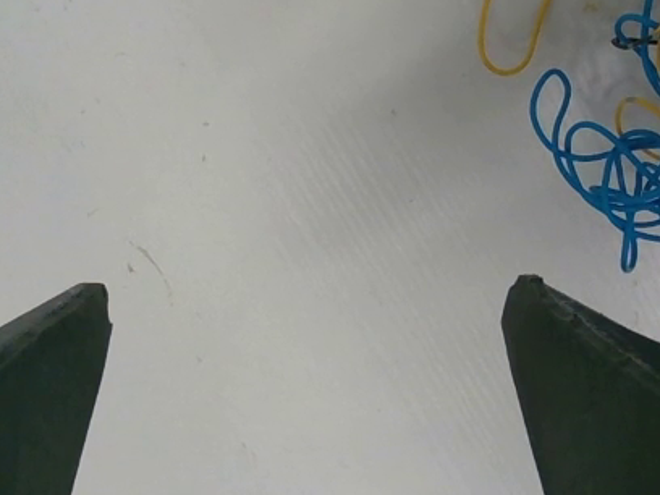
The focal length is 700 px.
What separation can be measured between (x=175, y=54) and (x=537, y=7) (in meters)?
0.160

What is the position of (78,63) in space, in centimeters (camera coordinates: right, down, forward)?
(-12.5, -9.1, 33.9)

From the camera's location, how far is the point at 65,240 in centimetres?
39.1

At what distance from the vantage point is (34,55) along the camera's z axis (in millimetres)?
351

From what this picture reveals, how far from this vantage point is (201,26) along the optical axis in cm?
29.8

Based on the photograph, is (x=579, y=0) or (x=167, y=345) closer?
(x=579, y=0)

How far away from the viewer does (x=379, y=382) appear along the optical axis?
325 millimetres

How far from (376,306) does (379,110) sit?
0.088 meters

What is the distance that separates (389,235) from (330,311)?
0.051m

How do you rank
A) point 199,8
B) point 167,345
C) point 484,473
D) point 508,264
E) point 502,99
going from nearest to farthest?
point 502,99
point 508,264
point 199,8
point 484,473
point 167,345

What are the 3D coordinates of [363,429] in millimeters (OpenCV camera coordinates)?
(16, 87, 341)

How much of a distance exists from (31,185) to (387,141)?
220 mm

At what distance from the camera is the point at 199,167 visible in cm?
32.8

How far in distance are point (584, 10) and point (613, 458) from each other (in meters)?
0.176

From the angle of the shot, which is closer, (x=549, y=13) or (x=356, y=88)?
(x=549, y=13)

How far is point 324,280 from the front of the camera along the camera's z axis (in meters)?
0.318

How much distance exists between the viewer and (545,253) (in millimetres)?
267

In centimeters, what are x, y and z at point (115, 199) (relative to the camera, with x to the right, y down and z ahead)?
(-11.2, -2.5, 36.2)

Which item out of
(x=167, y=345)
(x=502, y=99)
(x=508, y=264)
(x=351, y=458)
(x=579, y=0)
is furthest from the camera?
(x=167, y=345)

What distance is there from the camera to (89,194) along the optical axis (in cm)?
36.9

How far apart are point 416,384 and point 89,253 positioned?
194 millimetres

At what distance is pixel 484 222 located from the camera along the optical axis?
0.274 metres
